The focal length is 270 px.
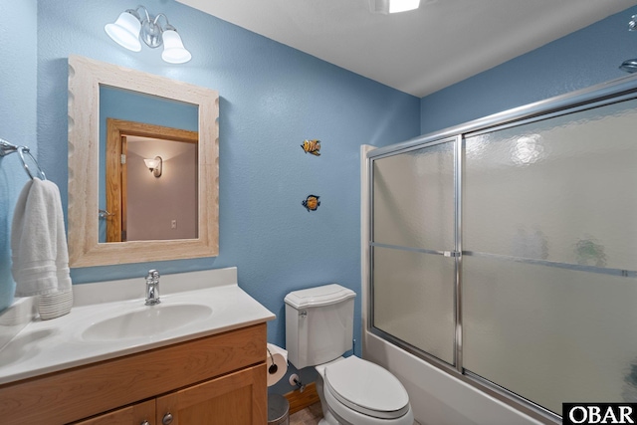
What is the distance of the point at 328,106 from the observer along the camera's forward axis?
1.91 m

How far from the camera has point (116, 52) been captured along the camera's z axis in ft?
4.06

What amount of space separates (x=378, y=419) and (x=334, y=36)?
2060 millimetres

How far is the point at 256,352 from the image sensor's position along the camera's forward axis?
1.06m

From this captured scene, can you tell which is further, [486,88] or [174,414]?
[486,88]

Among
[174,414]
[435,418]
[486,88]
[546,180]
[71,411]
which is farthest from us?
[486,88]

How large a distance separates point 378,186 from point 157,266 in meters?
1.53

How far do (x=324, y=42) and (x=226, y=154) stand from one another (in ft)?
3.17

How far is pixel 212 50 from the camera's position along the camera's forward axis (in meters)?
1.47

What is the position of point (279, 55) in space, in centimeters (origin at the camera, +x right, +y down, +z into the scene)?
(-25, -100, 169)

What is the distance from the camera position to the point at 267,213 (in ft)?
5.37

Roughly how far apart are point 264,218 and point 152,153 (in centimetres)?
67

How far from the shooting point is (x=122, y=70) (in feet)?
4.01

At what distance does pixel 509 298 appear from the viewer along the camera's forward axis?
4.35 feet

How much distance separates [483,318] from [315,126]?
5.01ft

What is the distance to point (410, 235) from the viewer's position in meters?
1.81

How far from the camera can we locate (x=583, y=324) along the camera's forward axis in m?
1.12

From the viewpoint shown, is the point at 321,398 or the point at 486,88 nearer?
the point at 321,398

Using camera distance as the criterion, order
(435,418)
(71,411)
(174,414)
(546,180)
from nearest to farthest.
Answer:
1. (71,411)
2. (174,414)
3. (546,180)
4. (435,418)

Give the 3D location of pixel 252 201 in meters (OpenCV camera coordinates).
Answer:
(-0.39, -0.07, 1.58)

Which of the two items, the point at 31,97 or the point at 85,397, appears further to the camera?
the point at 31,97

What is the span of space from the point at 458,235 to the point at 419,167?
1.67 ft

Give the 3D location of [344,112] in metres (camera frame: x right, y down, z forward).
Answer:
(0.20, -0.74, 1.99)
